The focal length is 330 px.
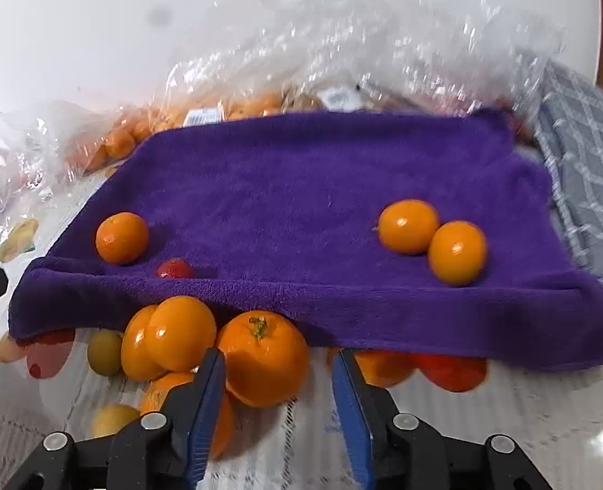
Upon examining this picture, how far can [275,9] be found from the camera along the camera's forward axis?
338mm

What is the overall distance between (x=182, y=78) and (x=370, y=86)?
23.4 cm

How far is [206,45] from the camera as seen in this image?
360 millimetres

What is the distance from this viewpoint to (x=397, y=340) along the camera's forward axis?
14.7 cm

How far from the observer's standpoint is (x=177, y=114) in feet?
1.229

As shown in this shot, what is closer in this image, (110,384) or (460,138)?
(110,384)

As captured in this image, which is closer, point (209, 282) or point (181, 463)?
point (181, 463)

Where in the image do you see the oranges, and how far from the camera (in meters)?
(384, 365), 0.150 meters

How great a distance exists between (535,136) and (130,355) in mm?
374

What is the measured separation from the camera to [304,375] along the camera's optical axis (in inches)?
5.18

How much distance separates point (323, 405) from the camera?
0.455 ft

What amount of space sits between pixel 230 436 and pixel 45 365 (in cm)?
13.9

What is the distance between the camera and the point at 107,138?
0.359 metres

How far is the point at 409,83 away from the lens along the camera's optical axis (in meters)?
0.318

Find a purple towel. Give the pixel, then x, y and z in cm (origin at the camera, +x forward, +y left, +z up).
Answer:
(314, 209), at (23.7, -0.9, 2.6)

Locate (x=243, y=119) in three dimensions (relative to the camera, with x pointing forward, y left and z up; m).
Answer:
(0.306, 0.055, 0.124)

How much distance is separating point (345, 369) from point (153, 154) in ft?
0.947

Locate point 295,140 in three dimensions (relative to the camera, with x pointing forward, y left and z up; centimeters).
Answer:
(30.2, 0.5, 9.7)

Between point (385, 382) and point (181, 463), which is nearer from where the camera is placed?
point (181, 463)
